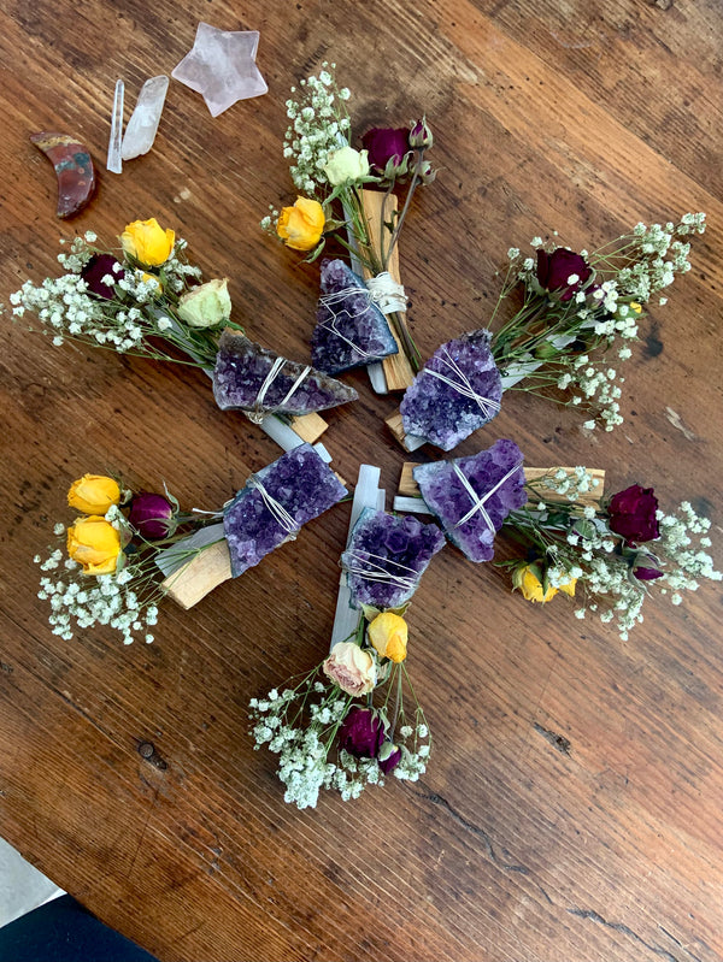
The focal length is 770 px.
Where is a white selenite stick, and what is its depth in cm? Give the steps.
Position in the image: (344, 600)
Edges: (331, 648), (372, 465)
Size in the image = sqrt((372 - 331)**2 + (648 - 465)**2) = 188 px
Real size ~ 9.4 cm
Distance = focal length * real size / size in the image = 770 * 9.4 / 188 = 38.5 cm
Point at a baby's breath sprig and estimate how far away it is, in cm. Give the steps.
Position in the image: (128, 304)
Edges: (15, 291), (239, 328)
Size in the image = sqrt((239 - 15)**2 + (328 - 291)**2) = 227 px
Real size ~ 11.0 cm
Distance = focal length * real size / size in the image = 770 * 11.0 / 227 = 37.3 cm
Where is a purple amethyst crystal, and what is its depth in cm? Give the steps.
Position in the image: (280, 389)
Edges: (216, 366), (354, 400)
Size in the image = sqrt((354 - 216)**2 + (400 - 366)**2) = 142 px
Real size ~ 6.9 cm
Distance = focal length * real size / size in the image = 770 * 6.9 / 142 = 37.4 cm
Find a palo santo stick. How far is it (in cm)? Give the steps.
Position in the image: (374, 219)
Edges: (376, 190), (403, 390)
Size in the image = sqrt((403 - 376)**2 + (390 - 190)**2) = 202 px
Real size ~ 10.2 cm
Distance = focal length * real size / size in the image = 770 * 10.2 / 202 = 38.9 cm
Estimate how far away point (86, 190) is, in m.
0.391
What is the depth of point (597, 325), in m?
0.375
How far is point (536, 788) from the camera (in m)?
0.399
